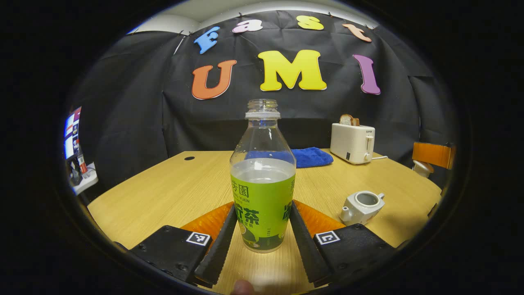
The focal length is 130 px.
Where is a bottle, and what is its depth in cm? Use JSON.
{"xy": [263, 162], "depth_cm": 9.3}
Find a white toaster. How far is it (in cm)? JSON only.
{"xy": [352, 137], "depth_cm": 38.6}
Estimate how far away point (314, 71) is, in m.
0.501
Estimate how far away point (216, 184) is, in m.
0.321
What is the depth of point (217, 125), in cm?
64.4
